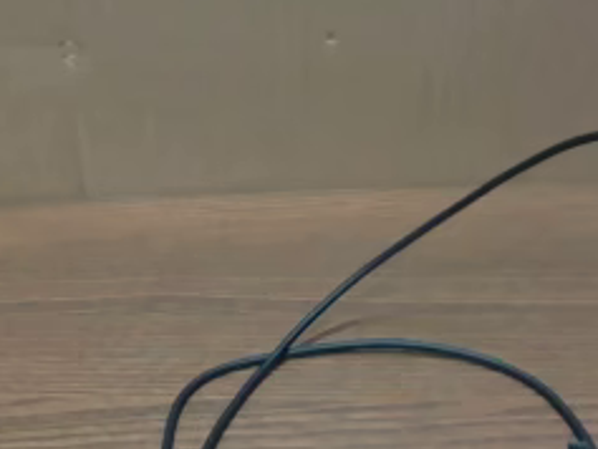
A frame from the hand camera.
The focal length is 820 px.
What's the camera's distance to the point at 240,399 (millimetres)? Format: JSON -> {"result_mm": 405}
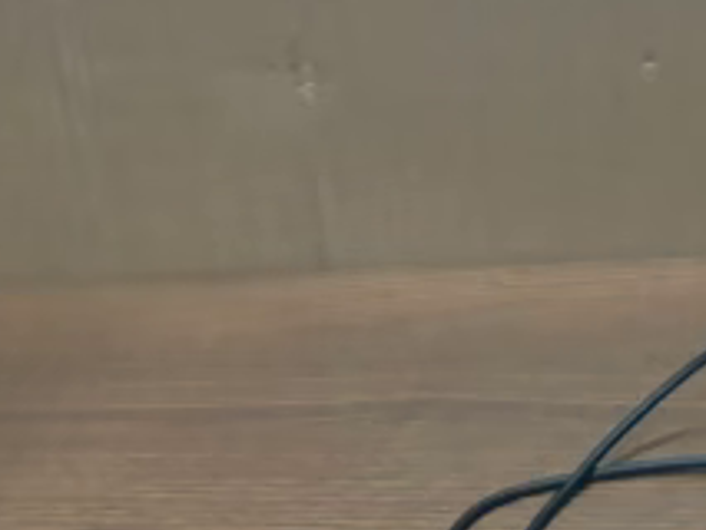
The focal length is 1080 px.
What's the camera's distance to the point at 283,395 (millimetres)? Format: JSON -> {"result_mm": 528}
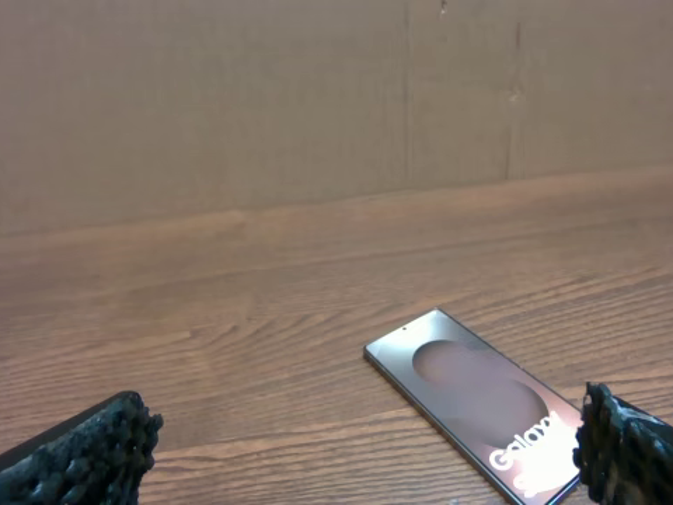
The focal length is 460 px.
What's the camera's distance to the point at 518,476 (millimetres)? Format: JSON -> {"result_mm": 246}
